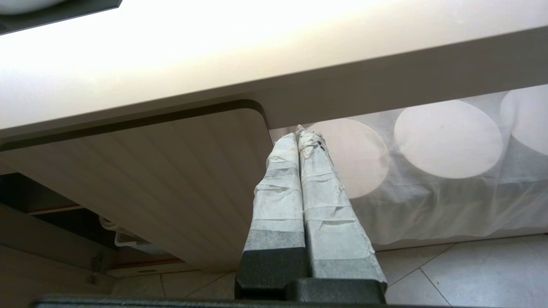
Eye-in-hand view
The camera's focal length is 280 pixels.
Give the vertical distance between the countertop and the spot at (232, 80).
It's 0.0 centimetres up.

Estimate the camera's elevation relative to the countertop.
The camera is at 19.3 centimetres.

